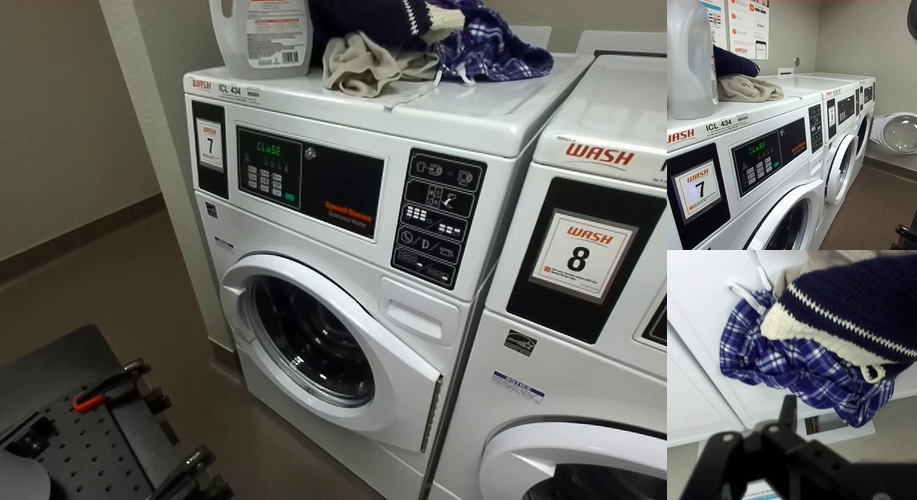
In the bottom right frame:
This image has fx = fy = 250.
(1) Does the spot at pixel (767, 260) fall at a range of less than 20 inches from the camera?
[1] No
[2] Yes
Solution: 2
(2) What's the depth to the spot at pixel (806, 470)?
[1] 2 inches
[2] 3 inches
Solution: 2
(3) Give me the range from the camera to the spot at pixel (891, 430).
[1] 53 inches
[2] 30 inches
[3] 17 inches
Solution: 2
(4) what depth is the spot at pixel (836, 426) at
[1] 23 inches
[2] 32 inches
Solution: 2
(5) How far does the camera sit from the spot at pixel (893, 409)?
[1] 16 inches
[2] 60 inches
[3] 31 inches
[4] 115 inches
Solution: 3
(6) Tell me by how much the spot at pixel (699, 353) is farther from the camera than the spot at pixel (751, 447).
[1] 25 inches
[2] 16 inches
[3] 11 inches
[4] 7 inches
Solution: 2
